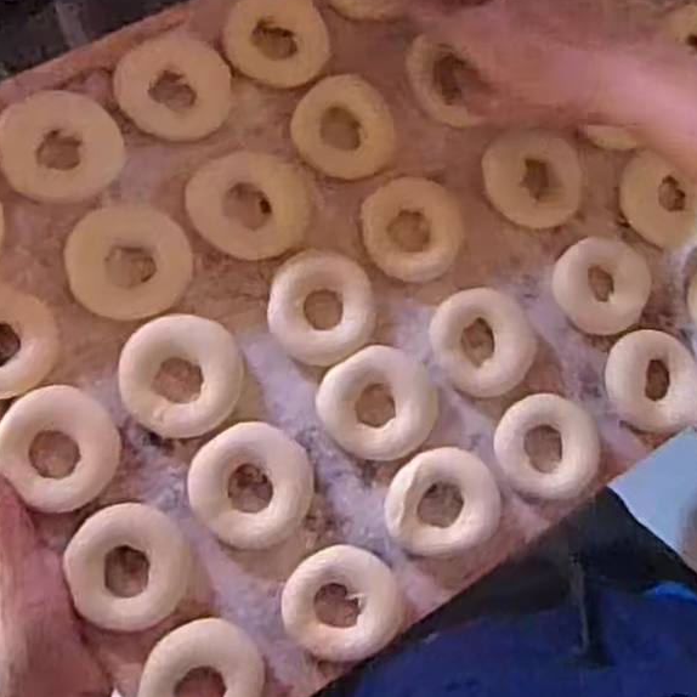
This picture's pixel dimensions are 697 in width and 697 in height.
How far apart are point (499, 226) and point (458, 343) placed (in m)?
0.089

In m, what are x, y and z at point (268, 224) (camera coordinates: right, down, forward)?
(-0.051, -0.083, 0.608)

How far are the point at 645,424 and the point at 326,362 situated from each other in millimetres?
220

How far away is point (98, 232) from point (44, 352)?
80 millimetres

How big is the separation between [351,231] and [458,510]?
19.8 centimetres

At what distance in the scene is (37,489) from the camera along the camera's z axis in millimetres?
563

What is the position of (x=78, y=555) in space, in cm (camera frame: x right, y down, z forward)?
(-15.5, 12.0, 57.0)

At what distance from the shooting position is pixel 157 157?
596 millimetres

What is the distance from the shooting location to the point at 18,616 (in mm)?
556

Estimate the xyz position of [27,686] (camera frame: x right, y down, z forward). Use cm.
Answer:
(-17.6, 18.7, 55.1)

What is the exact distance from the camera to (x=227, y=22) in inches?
24.09

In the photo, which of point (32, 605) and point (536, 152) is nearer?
point (32, 605)

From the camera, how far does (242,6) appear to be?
61.4 cm

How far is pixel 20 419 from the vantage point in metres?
0.570

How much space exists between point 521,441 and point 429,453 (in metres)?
0.064

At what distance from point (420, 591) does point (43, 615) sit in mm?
221

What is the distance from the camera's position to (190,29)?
607 mm

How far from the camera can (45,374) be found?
580 mm

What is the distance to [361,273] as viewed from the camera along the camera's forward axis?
600 mm
